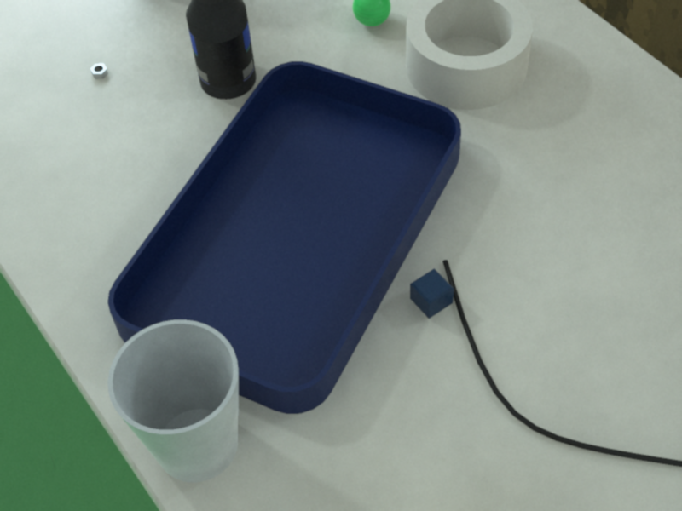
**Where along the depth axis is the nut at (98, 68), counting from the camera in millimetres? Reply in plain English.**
Depth: 975 mm.

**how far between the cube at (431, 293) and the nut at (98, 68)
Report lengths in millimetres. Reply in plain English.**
I get 392 mm.

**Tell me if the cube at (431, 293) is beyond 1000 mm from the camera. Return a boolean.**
false

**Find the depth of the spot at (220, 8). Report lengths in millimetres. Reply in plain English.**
I'd estimate 878 mm.

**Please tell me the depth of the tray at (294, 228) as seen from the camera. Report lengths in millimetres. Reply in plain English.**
It's 860 mm away.

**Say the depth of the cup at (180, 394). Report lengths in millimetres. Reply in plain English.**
Around 752 mm.

